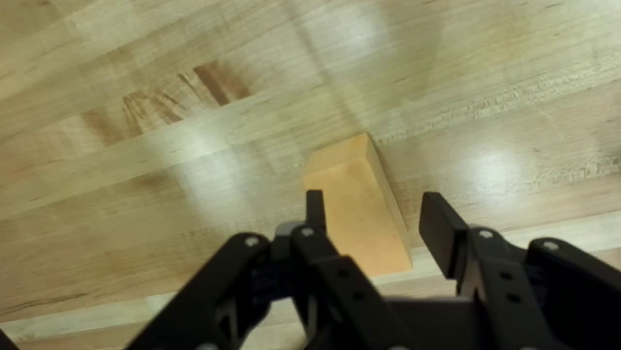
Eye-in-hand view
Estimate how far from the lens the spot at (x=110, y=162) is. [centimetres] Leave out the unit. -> 25.5
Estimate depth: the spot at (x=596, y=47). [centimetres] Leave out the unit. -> 17.4
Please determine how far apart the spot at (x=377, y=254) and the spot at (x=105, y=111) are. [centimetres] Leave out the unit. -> 19.9
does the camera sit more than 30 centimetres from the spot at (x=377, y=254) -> No
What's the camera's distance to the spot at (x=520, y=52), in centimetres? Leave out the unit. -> 18.0
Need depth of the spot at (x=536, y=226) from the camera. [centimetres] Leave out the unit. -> 22.1
